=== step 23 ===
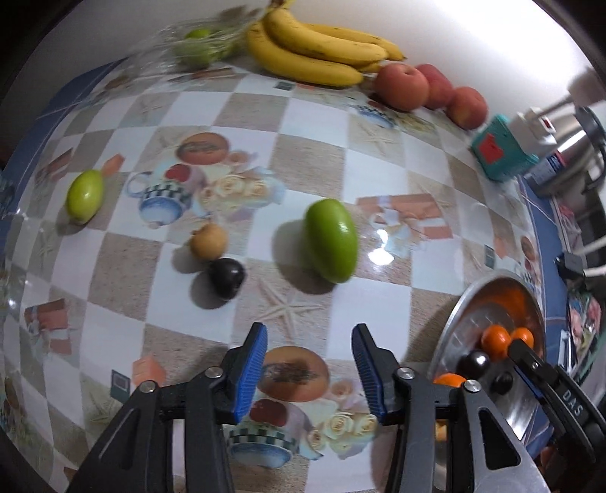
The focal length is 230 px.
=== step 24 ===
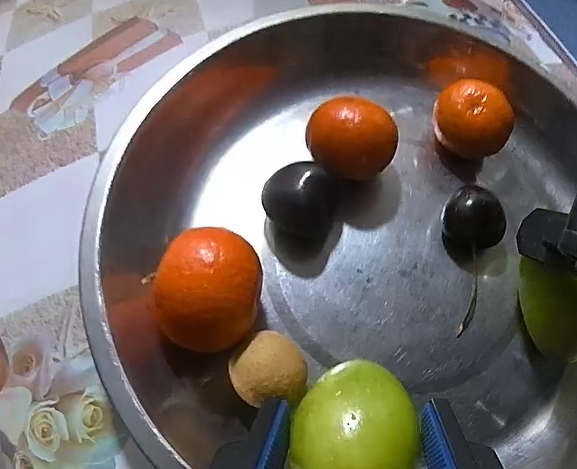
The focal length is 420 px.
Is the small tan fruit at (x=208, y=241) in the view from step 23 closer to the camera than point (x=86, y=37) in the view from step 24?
yes
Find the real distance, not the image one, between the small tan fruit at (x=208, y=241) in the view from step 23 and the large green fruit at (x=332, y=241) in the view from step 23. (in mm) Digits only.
78
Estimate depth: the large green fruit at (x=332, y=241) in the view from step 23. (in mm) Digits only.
142
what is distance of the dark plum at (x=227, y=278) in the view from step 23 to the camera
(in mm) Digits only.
137
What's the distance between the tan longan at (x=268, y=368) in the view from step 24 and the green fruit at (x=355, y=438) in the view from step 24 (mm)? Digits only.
36
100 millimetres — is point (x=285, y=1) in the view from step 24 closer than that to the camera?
no
